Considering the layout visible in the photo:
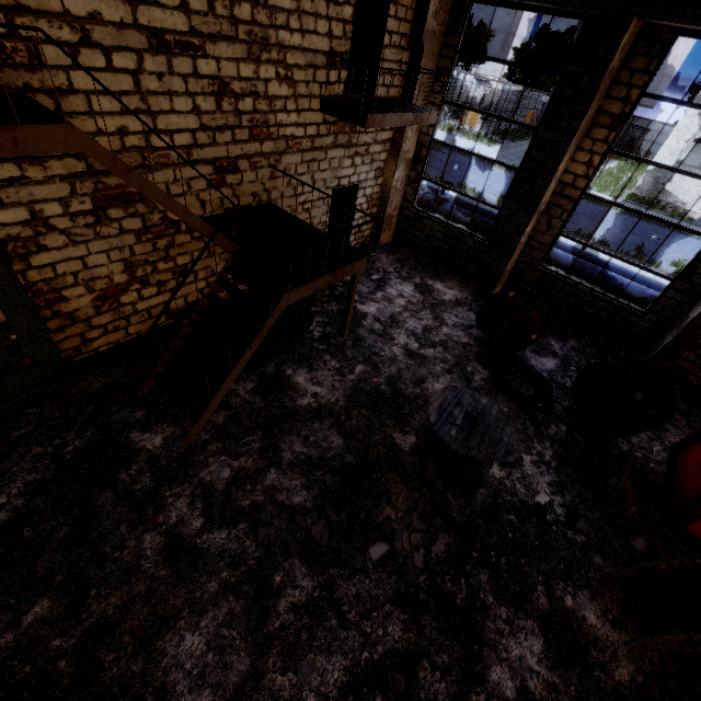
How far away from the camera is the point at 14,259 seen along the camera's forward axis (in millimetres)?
5258

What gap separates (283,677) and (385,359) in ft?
18.8

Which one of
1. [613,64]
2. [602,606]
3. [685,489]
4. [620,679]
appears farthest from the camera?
[613,64]

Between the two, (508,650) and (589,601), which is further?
(589,601)

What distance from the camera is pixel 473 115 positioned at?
3250 centimetres

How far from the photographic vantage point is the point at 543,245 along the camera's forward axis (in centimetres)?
980

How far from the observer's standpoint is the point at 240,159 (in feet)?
23.4

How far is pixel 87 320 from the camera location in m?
6.55

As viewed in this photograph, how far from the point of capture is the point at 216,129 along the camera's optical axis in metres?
6.46

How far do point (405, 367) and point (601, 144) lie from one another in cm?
687

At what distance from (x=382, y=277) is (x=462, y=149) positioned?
4241 mm

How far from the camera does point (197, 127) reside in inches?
244

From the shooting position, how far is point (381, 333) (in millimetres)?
8953

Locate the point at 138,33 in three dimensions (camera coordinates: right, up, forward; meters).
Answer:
(-2.99, 4.47, 4.94)

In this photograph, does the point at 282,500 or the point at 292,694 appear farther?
the point at 282,500

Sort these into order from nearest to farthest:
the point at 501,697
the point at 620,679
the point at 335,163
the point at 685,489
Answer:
the point at 501,697 → the point at 620,679 → the point at 685,489 → the point at 335,163

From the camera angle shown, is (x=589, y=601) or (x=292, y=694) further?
(x=589, y=601)

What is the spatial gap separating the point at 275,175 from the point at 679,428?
11.0 metres

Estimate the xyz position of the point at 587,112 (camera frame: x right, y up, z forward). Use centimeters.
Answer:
(503, 505, 743)

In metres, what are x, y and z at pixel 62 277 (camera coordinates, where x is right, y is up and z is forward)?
(-4.82, 1.22, 5.87)

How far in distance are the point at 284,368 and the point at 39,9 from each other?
602 centimetres

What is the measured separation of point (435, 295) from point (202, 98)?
24.5 feet

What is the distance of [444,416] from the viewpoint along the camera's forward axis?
6.31m
